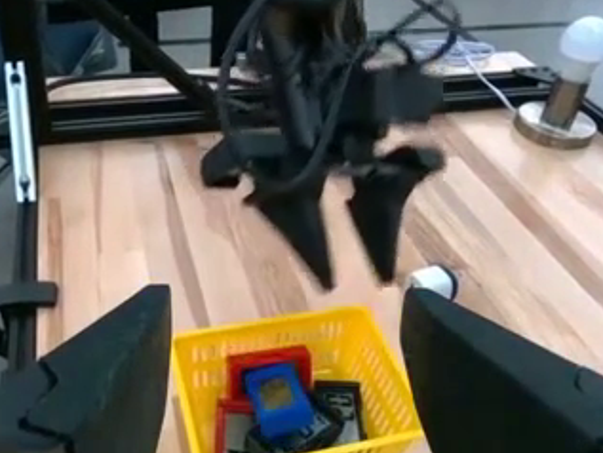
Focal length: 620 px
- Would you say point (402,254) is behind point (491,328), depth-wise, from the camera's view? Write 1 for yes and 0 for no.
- 1
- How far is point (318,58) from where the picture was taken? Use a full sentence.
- Seen from the camera, point (318,58) lies at a depth of 40.0 centimetres.
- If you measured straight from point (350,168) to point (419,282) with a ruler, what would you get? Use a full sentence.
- The straight-line distance between point (350,168) and point (419,282) is 17.8 centimetres.
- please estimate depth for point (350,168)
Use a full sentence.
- From the viewpoint of this photo, point (350,168) is 41.2 centimetres away.
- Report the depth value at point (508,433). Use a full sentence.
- The camera is separated from point (508,433) by 7.6 centimetres.
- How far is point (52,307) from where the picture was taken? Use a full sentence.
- Relative to the camera, point (52,307) sits at a depth of 51.1 centimetres.
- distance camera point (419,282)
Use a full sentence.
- The estimated depth of point (419,282) from the camera is 55.2 centimetres.
